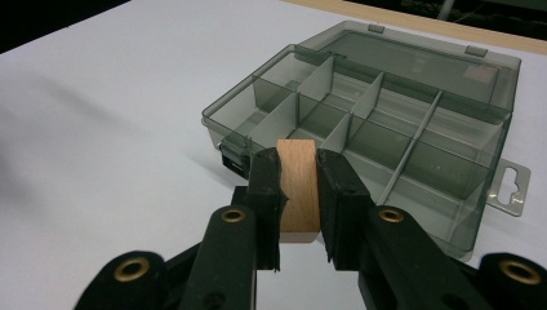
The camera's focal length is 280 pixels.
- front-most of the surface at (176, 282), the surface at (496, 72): The surface at (176, 282).
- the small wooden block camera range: 3.7 inches.
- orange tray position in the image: Can't see any orange tray.
